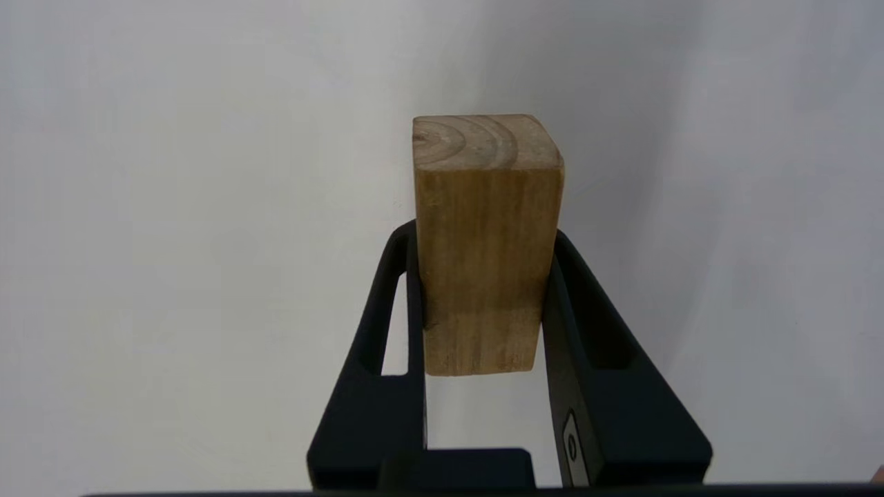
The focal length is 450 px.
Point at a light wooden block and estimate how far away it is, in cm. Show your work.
Location: (489, 170)
Opposite edges: (417, 247), (554, 240)
Size in the image = sqrt((554 - 417)**2 + (247 - 240)**2) = 137 px
Physical size ~ 2.9 cm
Depth = focal length * physical size / size in the image = 450 * 2.9 / 137 = 9.5 cm
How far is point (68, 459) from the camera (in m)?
0.254
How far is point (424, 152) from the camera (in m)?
0.093
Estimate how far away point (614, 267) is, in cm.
16.8
